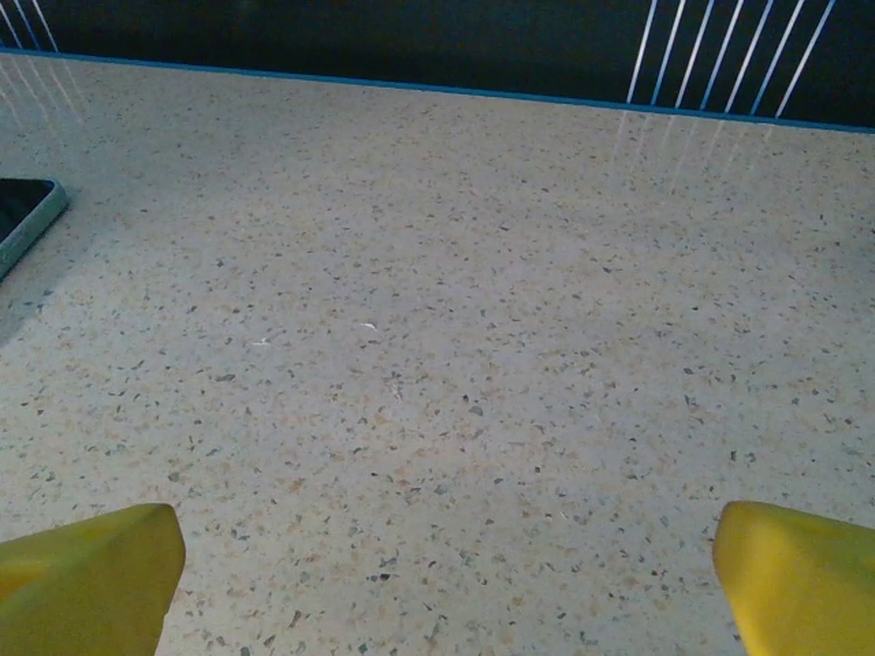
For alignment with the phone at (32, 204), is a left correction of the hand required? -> Yep
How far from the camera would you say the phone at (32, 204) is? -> 278 mm
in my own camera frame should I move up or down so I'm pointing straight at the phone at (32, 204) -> Up
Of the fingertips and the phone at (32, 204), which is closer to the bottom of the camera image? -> The fingertips
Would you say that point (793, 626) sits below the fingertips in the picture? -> Yep
